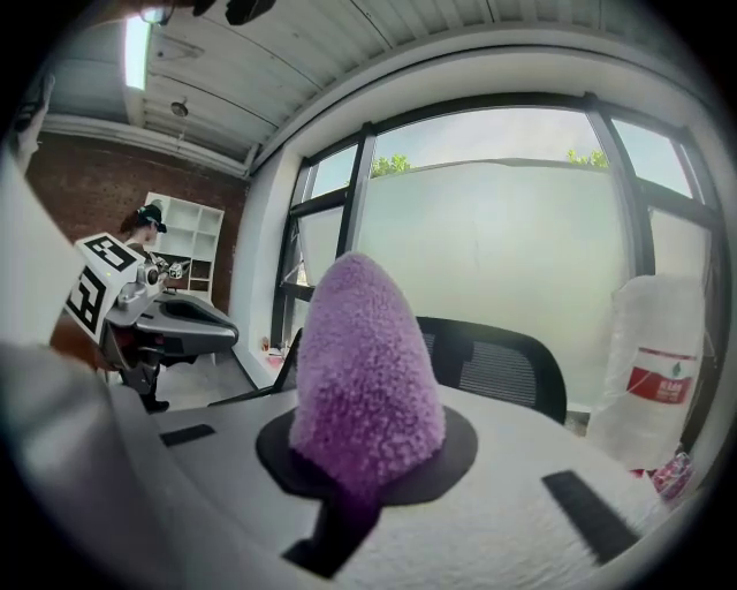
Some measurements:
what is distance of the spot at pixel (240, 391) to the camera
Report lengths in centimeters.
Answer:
Approximately 139 cm.
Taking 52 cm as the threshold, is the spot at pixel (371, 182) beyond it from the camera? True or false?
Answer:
true
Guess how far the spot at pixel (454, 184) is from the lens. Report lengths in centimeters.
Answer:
Around 89 cm.
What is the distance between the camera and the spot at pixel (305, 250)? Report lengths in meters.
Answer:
That's 1.78 m.
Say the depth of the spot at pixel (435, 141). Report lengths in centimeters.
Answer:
It's 96 cm away.
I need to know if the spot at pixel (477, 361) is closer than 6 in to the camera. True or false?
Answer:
false
